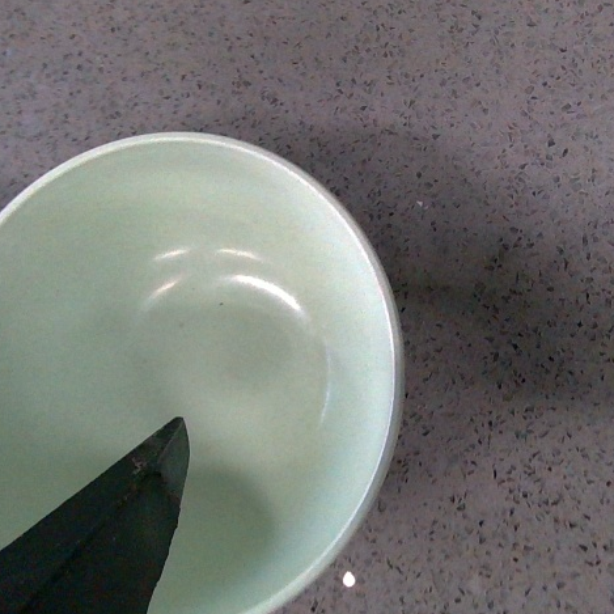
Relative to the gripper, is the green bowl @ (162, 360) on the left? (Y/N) Y
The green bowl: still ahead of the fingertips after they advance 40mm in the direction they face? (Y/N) Y
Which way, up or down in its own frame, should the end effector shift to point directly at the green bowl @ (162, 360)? down
